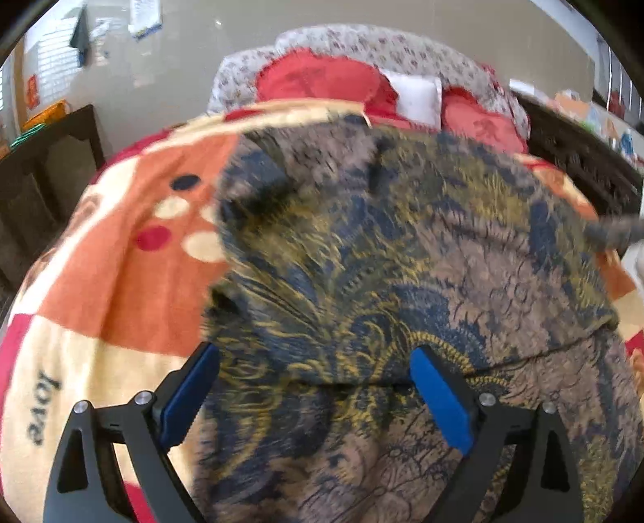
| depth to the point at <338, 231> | 17.5 centimeters |
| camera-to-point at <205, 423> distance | 9.2 centimeters |
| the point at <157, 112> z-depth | 92.9 centimeters |
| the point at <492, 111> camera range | 69.4 centimeters |
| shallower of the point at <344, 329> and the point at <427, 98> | The point at <344, 329> |
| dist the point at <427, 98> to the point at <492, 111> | 35.4 centimeters |
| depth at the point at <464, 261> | 16.8 centimeters |
